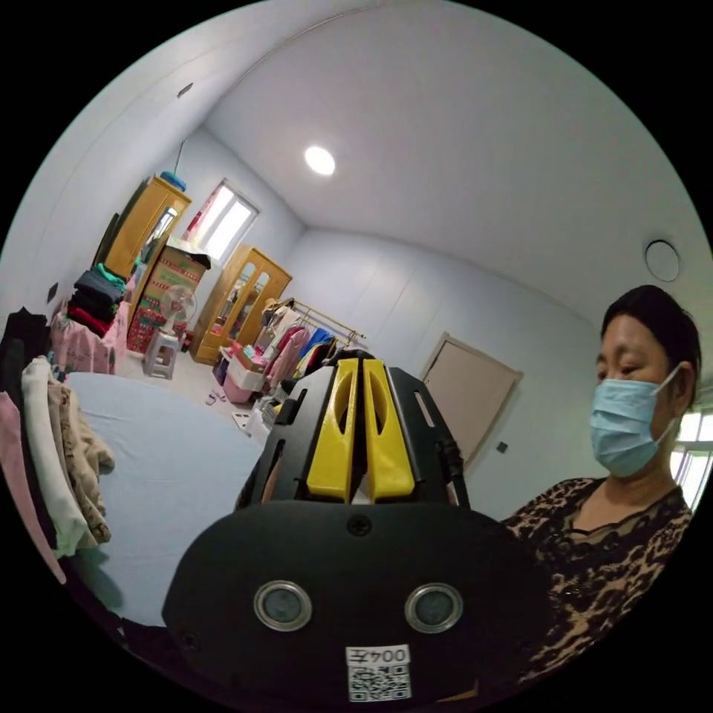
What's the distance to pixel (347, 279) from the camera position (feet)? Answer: Depth: 12.2 feet.
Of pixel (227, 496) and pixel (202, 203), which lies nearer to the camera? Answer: I'd say pixel (227, 496).
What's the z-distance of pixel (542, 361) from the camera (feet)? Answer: Roughly 8.1 feet from the viewpoint.
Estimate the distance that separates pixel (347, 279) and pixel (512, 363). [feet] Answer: Roughly 10.4 feet in a straight line.
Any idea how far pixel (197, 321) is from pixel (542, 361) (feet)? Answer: approx 19.5 feet
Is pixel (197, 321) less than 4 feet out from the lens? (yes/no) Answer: No
